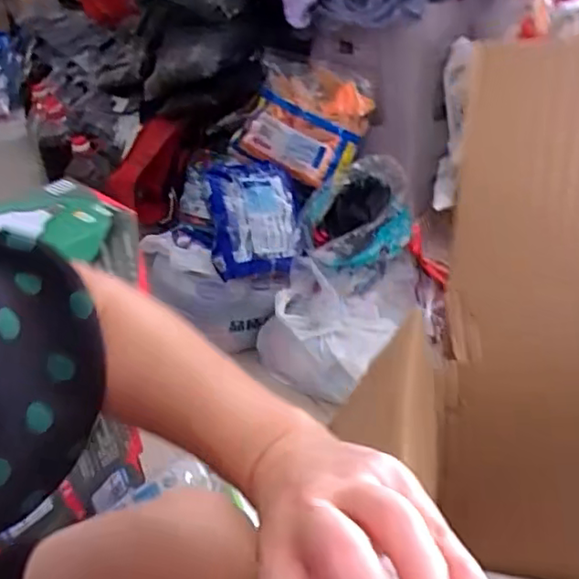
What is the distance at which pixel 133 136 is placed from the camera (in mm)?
1770

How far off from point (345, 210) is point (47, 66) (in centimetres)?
138.9

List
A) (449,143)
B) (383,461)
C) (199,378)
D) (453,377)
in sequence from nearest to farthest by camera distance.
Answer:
1. (383,461)
2. (199,378)
3. (453,377)
4. (449,143)

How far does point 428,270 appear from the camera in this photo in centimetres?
125.9

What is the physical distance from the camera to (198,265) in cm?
124.5

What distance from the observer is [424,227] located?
4.341 ft

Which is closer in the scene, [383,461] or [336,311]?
[383,461]

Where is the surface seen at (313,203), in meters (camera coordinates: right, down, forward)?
(0.048, -0.170, 1.207)

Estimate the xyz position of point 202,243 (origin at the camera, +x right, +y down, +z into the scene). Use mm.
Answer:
(-185, -98, 1303)

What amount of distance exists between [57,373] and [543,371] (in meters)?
0.538

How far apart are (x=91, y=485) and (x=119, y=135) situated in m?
1.253

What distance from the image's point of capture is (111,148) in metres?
1.772

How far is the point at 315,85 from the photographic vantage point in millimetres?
1231

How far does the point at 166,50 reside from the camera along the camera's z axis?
1540mm

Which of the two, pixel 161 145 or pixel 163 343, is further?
pixel 161 145

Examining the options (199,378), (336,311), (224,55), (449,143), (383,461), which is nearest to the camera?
(383,461)

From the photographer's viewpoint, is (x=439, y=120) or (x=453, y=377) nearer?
(x=453, y=377)

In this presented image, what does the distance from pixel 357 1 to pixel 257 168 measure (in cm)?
35.6

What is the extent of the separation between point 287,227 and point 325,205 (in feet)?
0.297

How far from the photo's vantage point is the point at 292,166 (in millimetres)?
1231

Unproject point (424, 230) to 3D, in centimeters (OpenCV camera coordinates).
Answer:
(29.0, -12.7, 131.9)

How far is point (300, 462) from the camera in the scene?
28.7cm

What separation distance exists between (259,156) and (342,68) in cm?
24.2
